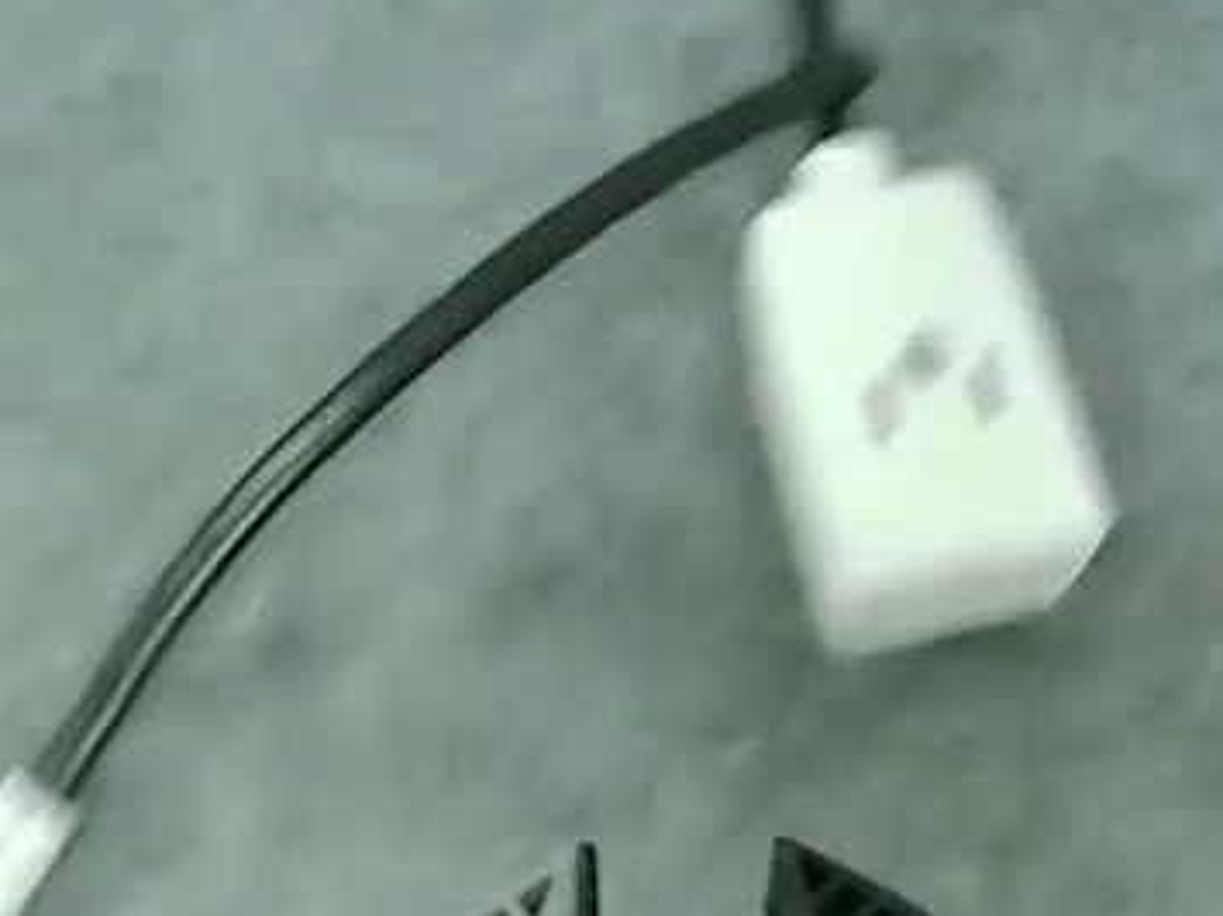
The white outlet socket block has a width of 34 millimetres.
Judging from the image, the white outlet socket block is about 58 millimetres long.
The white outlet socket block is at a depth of 166 millimetres.
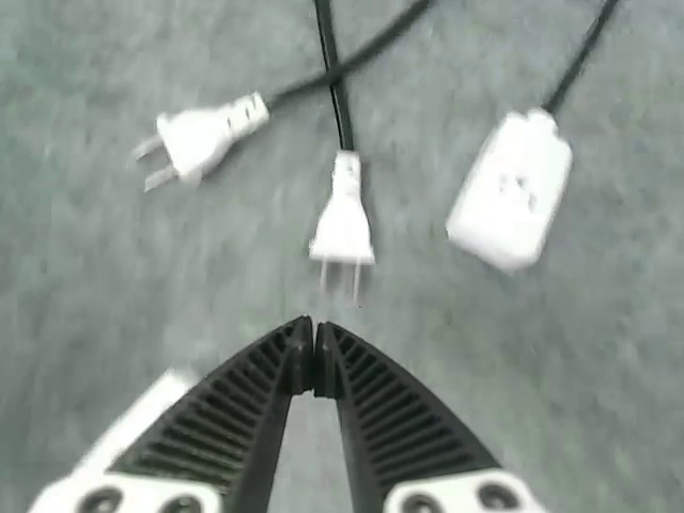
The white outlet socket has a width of 33 millimetres.
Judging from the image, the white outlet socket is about 62 millimetres long.
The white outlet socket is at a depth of 170 millimetres.
